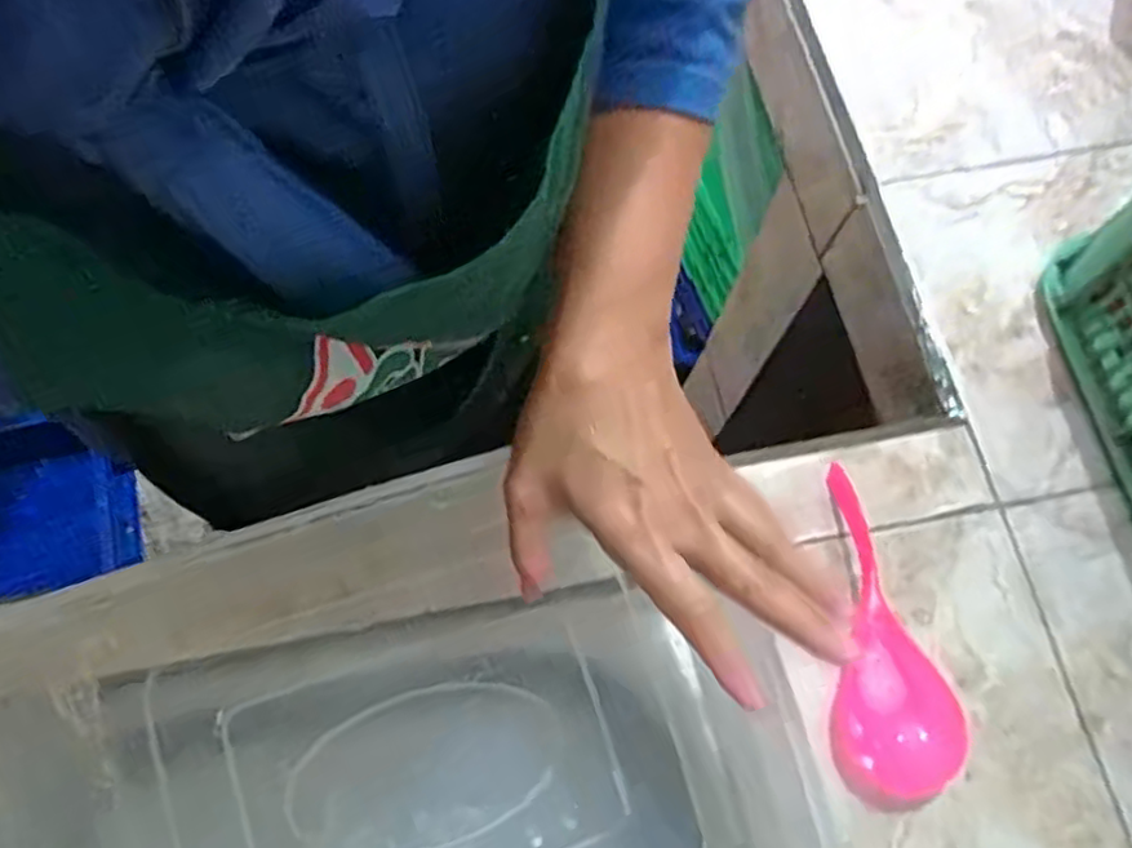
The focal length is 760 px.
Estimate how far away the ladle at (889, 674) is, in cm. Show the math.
Edge pixels: (845, 470), (851, 792)
Physical size ≈ 19.1 cm
Size in the image = √((851 − 845)² + (792 − 470)²) = 322 px
Depth = focal length × physical size ÷ size in the image = 760 × 19.1 ÷ 322 = 45.1 cm
